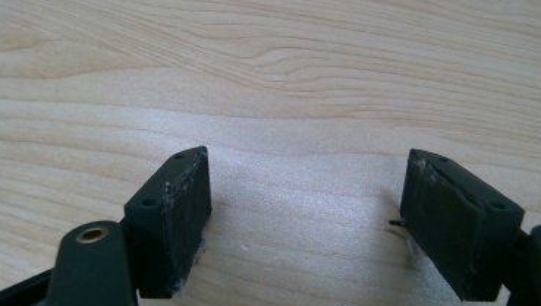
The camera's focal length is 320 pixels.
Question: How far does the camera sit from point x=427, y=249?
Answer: Approx. 0.080 m

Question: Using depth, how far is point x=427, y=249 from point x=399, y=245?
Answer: Approx. 0.018 m

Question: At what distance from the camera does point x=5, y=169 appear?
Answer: Approx. 0.113 m

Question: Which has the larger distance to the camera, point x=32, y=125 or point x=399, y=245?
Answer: Point x=32, y=125

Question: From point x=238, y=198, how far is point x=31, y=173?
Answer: Approx. 0.073 m

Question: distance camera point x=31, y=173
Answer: Approx. 0.112 m

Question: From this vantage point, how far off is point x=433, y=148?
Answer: Approx. 0.114 m

